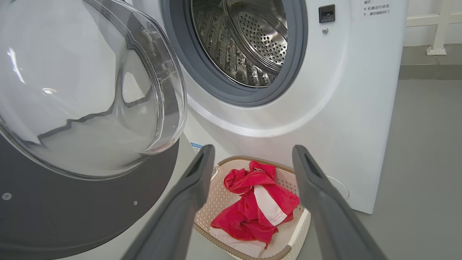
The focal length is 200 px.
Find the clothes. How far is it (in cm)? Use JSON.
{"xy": [251, 207], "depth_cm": 45.2}
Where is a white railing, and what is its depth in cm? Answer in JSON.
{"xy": [443, 19], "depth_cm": 76.7}
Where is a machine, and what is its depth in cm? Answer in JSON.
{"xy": [351, 114], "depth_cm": 33.3}
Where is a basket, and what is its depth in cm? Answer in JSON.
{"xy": [215, 202], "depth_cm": 55.3}
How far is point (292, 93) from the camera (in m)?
0.39
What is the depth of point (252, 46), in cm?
73.7
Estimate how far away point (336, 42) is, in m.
0.29
